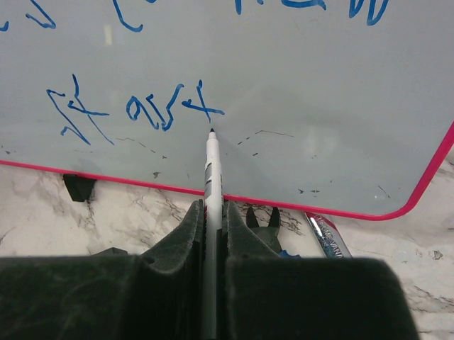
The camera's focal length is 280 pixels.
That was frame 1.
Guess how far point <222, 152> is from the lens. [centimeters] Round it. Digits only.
20
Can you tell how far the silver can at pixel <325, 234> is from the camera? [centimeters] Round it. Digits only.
22
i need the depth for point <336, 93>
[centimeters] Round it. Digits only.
15
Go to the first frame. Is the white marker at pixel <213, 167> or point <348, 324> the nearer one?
point <348, 324>
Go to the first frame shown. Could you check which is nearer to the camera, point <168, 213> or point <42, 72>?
point <42, 72>
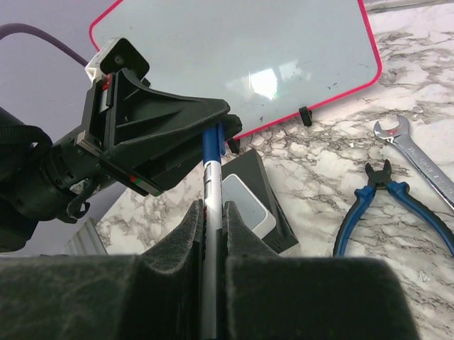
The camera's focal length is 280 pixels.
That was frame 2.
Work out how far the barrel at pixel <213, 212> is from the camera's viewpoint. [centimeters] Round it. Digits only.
13
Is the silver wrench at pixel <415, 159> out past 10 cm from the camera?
Yep.
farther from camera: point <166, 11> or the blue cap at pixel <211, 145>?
point <166, 11>
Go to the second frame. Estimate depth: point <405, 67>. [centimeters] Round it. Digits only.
43
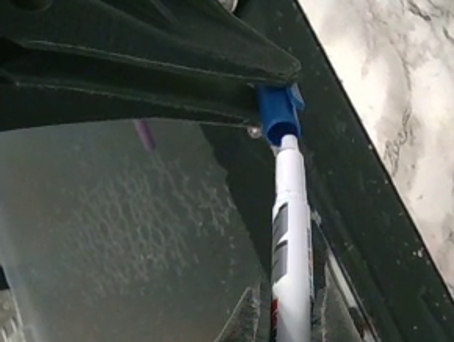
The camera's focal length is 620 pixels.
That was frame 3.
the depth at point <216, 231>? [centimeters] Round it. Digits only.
49
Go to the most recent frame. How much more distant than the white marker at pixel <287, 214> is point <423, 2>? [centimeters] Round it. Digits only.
20
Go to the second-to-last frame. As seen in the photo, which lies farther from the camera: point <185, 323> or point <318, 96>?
point <318, 96>
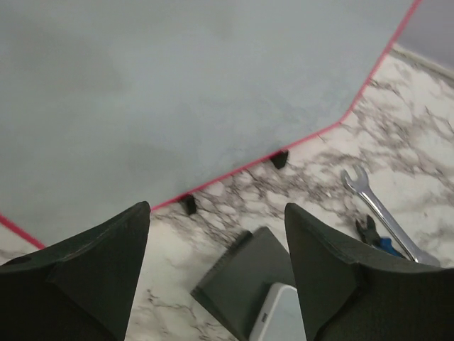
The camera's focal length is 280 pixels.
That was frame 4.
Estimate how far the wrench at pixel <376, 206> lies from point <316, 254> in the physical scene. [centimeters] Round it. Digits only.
38
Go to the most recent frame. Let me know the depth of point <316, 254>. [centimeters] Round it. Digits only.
10
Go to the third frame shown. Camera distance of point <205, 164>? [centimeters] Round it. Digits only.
49
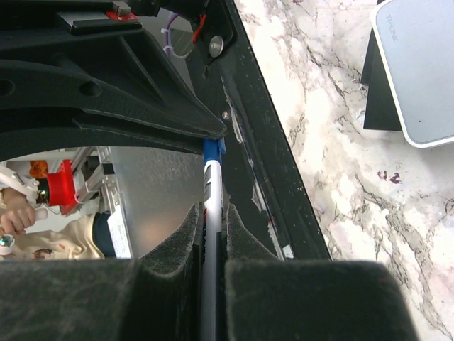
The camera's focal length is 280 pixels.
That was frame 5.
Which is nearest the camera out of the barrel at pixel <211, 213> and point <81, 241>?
barrel at pixel <211, 213>
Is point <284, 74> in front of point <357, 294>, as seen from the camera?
Nope.
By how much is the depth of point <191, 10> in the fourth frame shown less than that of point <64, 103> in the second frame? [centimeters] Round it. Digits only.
45
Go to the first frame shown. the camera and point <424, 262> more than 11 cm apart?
Yep.
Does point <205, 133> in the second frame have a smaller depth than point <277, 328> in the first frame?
Nope.
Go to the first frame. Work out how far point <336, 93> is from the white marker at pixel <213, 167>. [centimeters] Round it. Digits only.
8
